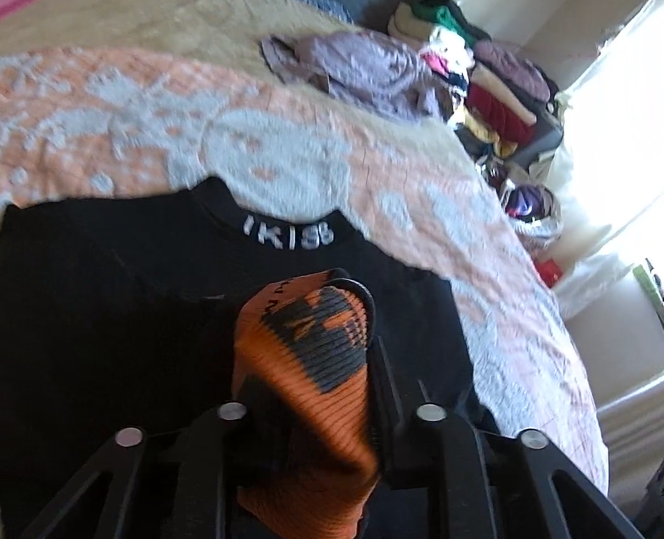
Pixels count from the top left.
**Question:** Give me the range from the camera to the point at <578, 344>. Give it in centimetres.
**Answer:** 140.6 centimetres

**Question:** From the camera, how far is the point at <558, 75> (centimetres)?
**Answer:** 158.5 centimetres

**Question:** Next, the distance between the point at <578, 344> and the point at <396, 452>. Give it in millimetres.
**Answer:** 1873 millimetres

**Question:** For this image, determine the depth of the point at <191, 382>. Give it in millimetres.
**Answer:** 175 millimetres

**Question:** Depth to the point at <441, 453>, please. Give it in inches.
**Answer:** 2.5 inches

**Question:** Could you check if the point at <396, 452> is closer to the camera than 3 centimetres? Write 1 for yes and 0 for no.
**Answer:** 0

